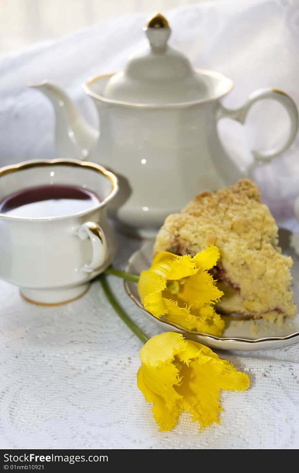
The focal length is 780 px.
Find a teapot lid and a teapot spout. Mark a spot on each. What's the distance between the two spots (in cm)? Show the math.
Teapot lid: pixel (157, 73), depth ~ 60.1 cm
Teapot spout: pixel (69, 124), depth ~ 65.2 cm
Gap across the image ~ 8.1 cm
Depth gap = 65.2 - 60.1 = 5.1 cm
Straight-line distance = sqrt(gap across the image**2 + depth gap**2) = sqrt(8.1**2 + 5.1**2) = 9.6 cm
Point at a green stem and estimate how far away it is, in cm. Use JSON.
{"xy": [120, 309], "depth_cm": 55.1}
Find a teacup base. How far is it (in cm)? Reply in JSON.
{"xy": [54, 294], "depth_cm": 56.7}
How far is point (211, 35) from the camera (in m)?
0.799
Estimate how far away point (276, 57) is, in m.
0.768
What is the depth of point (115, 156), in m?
0.619
